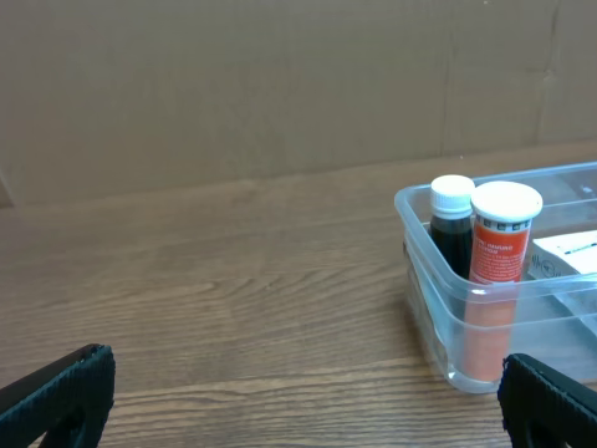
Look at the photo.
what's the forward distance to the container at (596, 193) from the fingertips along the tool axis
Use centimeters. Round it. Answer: 24
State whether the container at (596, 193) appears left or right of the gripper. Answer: right
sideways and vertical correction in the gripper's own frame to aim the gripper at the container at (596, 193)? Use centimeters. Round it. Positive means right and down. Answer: (24, 5)
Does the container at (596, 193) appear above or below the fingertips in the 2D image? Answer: above
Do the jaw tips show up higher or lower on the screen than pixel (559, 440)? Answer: higher
